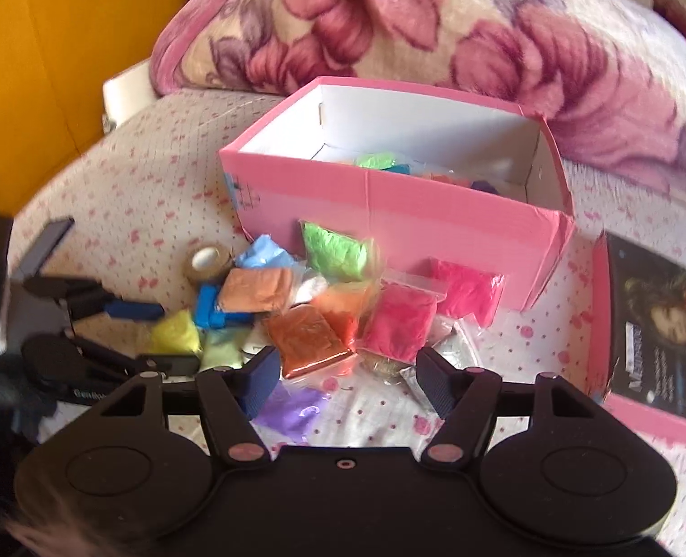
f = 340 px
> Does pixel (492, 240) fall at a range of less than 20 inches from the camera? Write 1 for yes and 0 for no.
1
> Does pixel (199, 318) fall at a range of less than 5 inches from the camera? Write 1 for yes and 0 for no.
0
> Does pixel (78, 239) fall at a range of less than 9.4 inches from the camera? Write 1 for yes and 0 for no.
0
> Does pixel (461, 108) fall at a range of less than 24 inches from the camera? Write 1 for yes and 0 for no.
1
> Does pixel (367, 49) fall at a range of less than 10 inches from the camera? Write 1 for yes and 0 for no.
0
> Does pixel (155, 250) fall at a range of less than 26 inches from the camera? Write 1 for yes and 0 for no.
1
